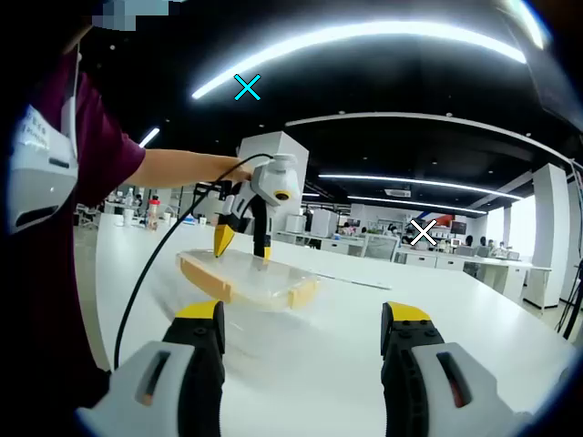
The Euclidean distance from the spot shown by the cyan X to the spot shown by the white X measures 579 centimeters.
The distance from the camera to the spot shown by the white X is 507 centimeters.
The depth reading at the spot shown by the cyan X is 232 centimeters.
